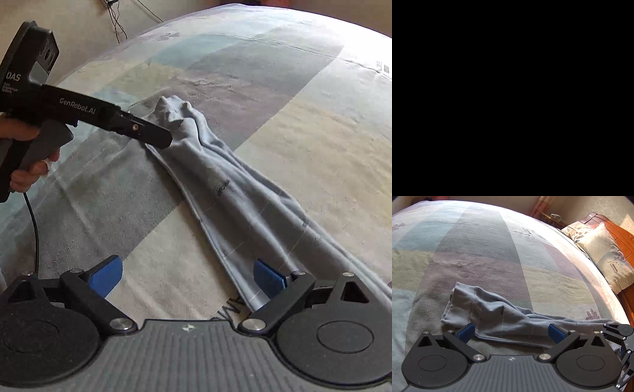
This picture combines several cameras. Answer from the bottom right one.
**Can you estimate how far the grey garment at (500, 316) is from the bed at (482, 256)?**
174 mm

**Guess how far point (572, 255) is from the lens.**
615 mm

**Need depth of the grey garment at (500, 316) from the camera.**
178 mm

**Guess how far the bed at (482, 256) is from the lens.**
270 mm

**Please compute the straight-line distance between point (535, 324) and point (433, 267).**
238 mm

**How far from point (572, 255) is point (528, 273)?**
509 mm

